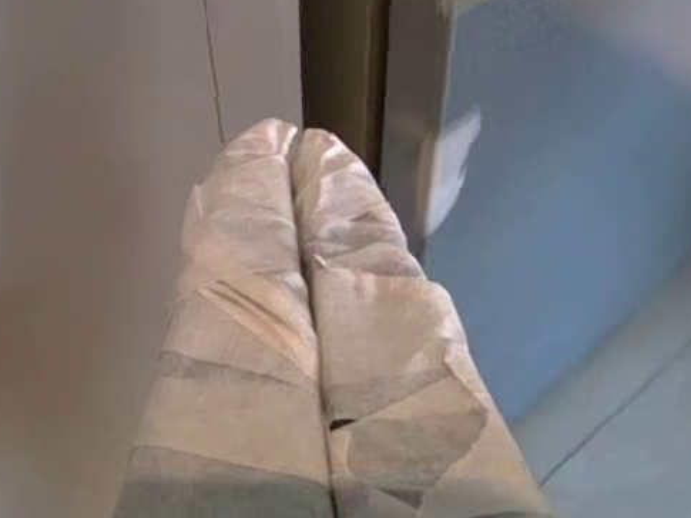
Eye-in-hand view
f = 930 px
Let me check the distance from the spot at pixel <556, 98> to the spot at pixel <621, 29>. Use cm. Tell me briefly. That's roughly 7.1cm.
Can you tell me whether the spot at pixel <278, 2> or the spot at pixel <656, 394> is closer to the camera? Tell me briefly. The spot at pixel <278, 2> is nearer the lens.
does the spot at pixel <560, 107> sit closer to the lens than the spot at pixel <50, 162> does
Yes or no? no
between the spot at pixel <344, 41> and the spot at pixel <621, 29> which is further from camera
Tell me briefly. The spot at pixel <621, 29> is the farther one.
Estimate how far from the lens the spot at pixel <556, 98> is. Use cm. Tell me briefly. Somewhere near 68.8cm.
